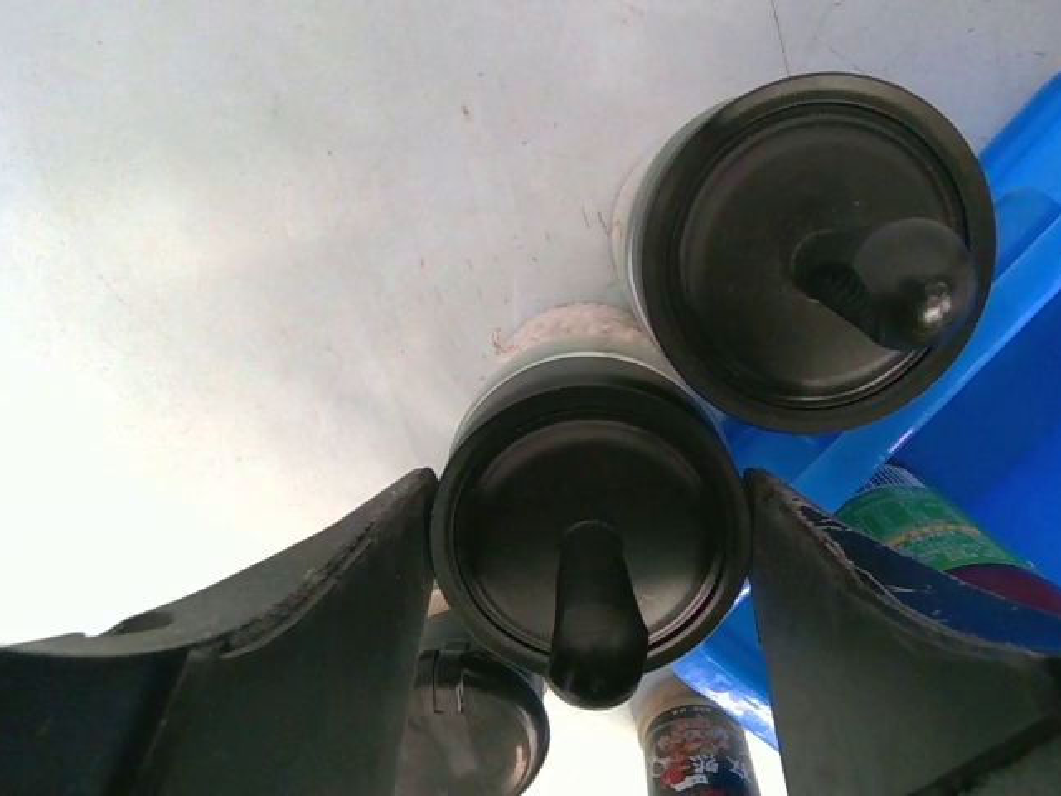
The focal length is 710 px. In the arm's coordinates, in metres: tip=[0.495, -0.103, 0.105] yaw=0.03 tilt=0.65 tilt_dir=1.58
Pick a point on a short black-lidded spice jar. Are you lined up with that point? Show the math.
Short black-lidded spice jar: pixel (587, 563)
Where the gripper would land if lowered straight down: (589, 484)
Gap right in the picture ≈ 0.000 m
Gap up in the picture ≈ -0.001 m
Picture right, in the arm's axes = (cos(yaw), sin(yaw)) = (cos(0.03), sin(0.03)) = (1.000, 0.030)
Picture up, in the arm's axes = (-sin(yaw), cos(yaw)) = (-0.030, 1.000)
Move = gap right × picture right + gap up × picture up = 0.000 × (1.000, 0.030) + (-0.001) × (-0.030, 1.000) = (0.000, -0.001) m
Goal = tip + move = (0.495, -0.103) + (0.000, -0.001) = (0.495, -0.104) m
Distance to move = √(0.000² + (-0.001)²) = 0.001 m
Lined up (within 0.02 m)? 0.001 < 0.02, so yes
